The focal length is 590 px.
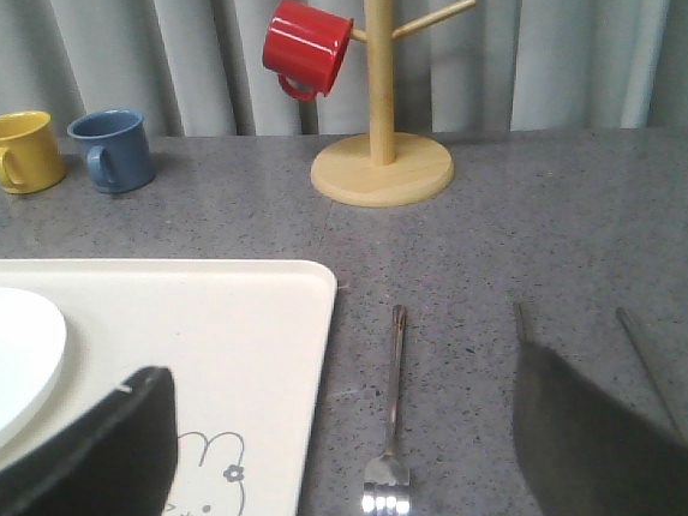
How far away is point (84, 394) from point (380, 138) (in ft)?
1.16

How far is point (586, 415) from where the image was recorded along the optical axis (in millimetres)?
90

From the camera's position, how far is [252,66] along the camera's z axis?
673 mm

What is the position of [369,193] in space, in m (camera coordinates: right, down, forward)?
(0.024, -0.061, 0.556)

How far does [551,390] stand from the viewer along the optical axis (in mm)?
100

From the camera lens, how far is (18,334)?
431mm

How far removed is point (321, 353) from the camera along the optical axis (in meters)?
0.39

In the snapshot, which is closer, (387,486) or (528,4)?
(387,486)

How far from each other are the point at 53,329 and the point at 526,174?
1.445 ft

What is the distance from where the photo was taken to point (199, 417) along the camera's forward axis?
368mm

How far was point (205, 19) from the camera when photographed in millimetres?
658

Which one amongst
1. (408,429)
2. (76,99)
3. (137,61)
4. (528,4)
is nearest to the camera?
(408,429)

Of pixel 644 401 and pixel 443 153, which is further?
pixel 443 153

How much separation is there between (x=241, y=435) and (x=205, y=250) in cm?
20.4

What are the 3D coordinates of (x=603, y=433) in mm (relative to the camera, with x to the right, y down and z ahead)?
(37, 25, 85)

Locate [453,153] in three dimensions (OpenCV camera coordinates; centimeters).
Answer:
(11.8, -11.3, 63.5)

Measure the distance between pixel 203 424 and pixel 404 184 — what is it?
301 mm

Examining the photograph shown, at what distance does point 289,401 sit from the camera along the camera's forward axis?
0.37 meters

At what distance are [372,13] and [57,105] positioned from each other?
461mm

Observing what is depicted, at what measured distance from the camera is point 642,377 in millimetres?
372

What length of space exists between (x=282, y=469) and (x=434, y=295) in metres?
0.18

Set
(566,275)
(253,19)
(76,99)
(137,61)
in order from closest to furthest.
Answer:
(566,275) < (253,19) < (137,61) < (76,99)

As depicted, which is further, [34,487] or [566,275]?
[566,275]
